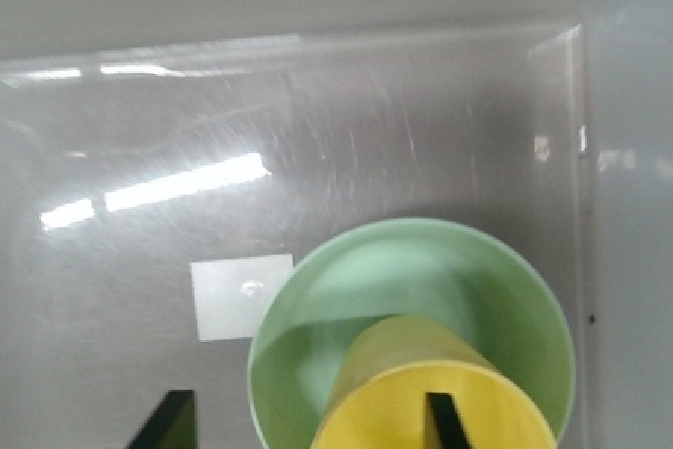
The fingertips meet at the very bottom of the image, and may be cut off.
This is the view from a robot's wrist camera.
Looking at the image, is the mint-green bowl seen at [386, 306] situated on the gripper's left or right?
That's right.
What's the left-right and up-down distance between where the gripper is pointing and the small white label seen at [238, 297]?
Shift it 3.7 centimetres left and 2.1 centimetres up.
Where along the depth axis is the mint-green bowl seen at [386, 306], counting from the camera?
I'd estimate 25.7 centimetres.
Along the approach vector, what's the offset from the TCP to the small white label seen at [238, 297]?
Roughly 9.4 centimetres ahead of the tips.
